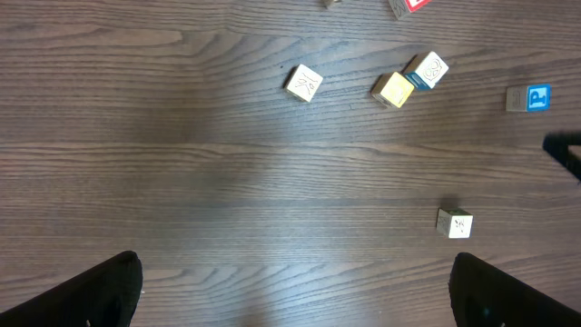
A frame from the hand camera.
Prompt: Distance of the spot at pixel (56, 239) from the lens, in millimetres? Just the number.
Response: 346

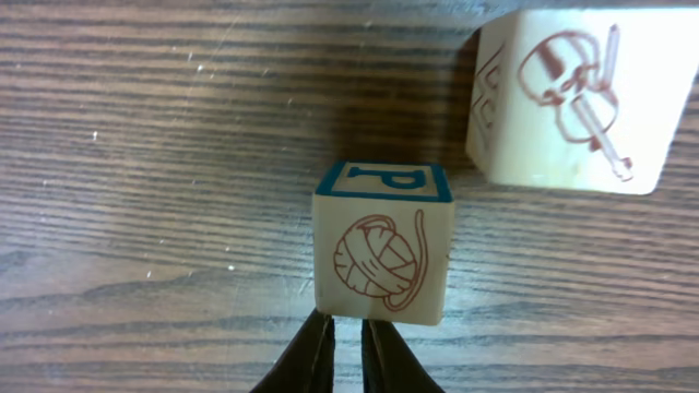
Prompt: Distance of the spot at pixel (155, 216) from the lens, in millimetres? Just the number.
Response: 117

